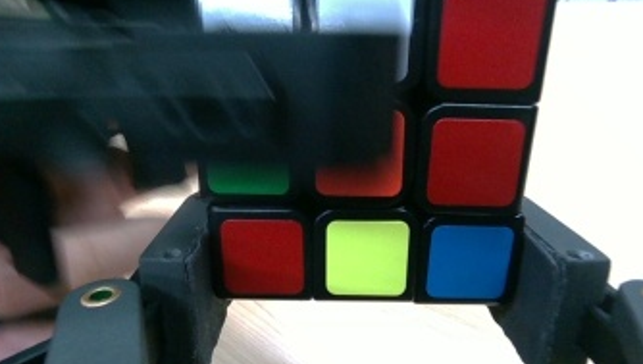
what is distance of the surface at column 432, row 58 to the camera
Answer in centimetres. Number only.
7.0

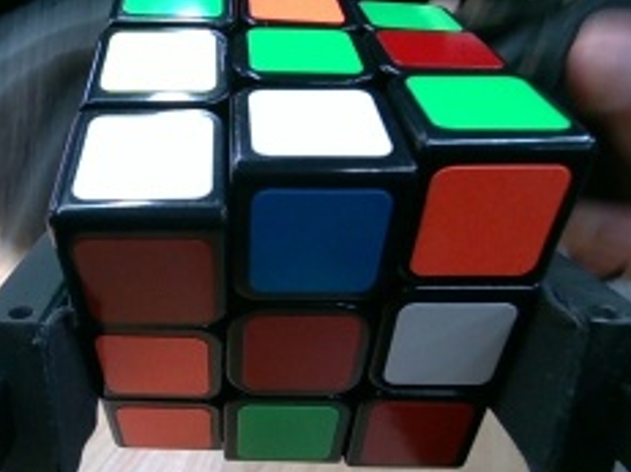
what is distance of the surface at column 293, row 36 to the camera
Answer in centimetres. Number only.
9.3

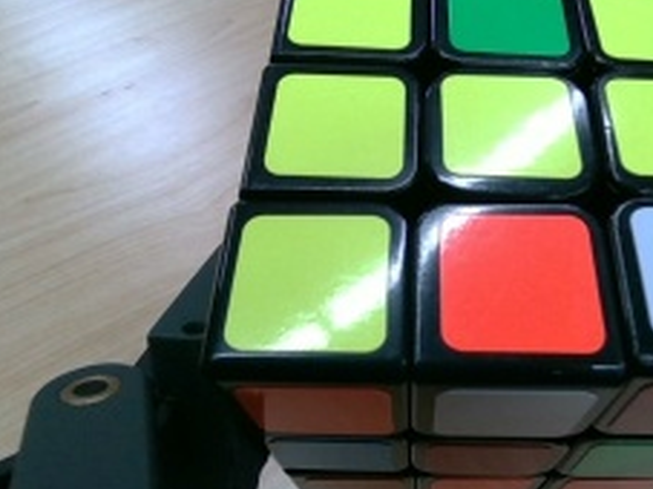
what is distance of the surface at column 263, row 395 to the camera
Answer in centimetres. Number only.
6.8

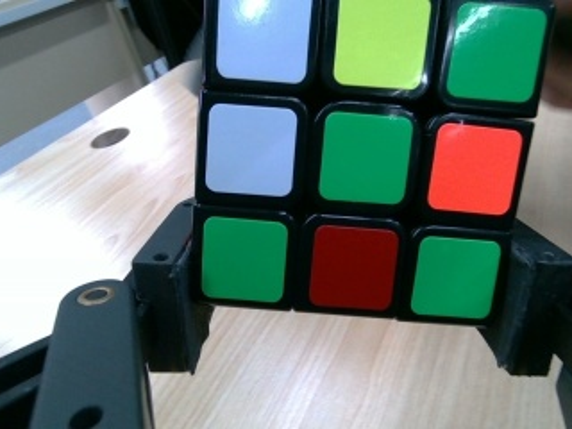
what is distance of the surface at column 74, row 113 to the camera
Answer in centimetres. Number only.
156.5

